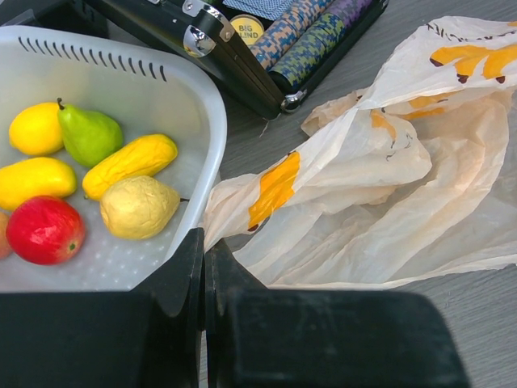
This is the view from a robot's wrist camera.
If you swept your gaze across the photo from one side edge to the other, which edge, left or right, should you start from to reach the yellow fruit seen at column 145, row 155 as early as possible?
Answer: left
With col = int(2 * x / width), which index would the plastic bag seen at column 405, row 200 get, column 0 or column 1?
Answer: column 1
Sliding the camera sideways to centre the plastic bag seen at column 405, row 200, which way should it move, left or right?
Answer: right
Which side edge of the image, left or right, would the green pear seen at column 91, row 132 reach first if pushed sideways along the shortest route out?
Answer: left
